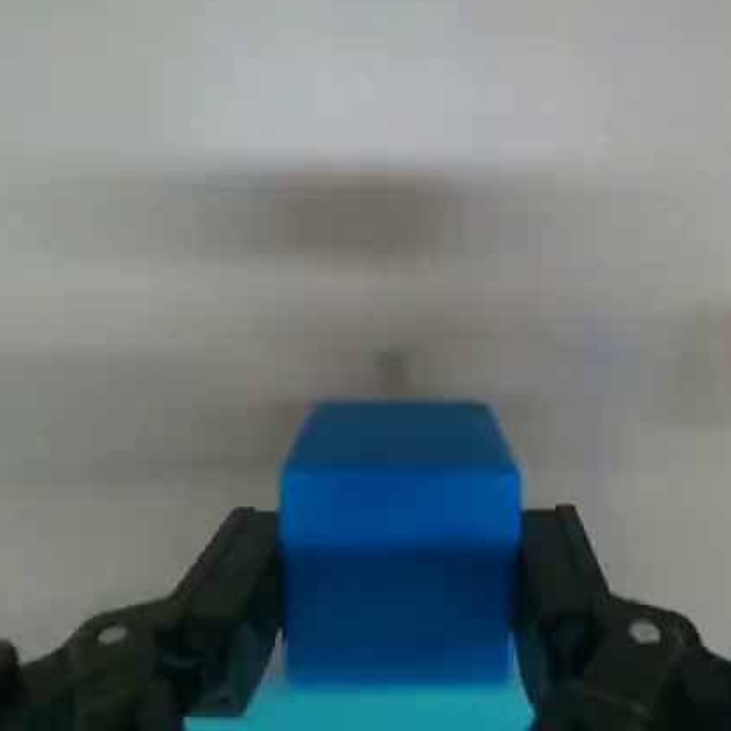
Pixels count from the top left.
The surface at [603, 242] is 0.000 meters above the work surface.
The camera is 0.250 meters above the work surface.
